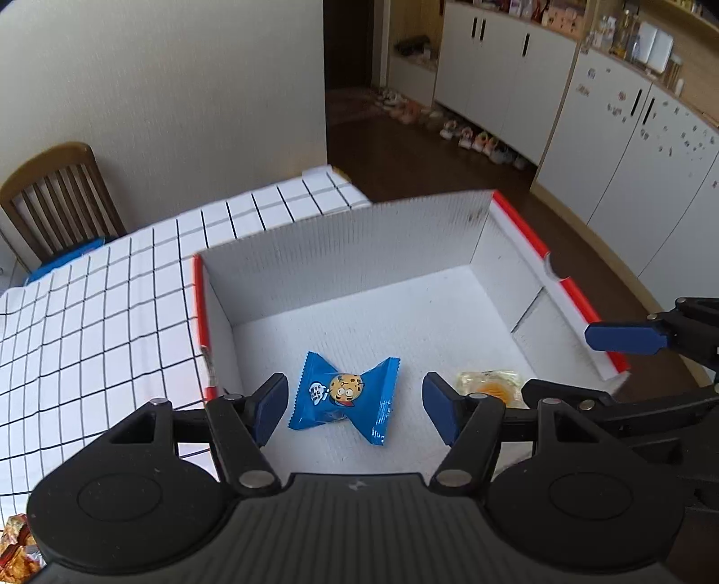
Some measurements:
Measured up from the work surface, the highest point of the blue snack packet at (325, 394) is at 2.0 in.
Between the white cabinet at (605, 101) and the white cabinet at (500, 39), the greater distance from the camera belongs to the white cabinet at (500, 39).
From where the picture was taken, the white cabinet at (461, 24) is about 59.2 in away.
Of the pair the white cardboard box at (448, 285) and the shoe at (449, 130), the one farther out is the shoe.
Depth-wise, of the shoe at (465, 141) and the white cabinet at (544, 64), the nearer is the white cabinet.
